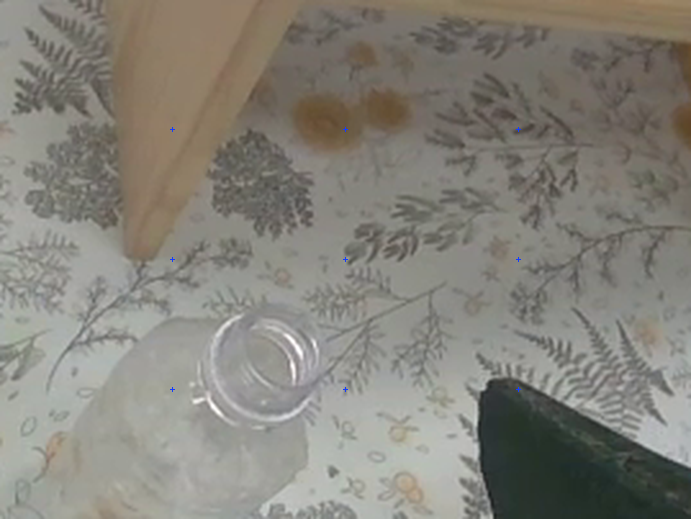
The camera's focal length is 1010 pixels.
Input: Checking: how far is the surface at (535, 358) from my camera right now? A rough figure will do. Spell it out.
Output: twenty-two inches
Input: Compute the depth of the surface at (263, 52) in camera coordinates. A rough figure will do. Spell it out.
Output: fourteen inches
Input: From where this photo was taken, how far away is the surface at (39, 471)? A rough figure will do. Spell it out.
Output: seventeen inches
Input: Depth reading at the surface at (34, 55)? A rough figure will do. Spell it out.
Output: twenty inches
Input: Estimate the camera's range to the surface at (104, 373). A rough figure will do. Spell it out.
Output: eighteen inches
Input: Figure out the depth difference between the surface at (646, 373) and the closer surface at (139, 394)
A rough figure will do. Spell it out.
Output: twelve inches
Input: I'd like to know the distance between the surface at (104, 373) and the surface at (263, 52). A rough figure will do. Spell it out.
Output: seven inches
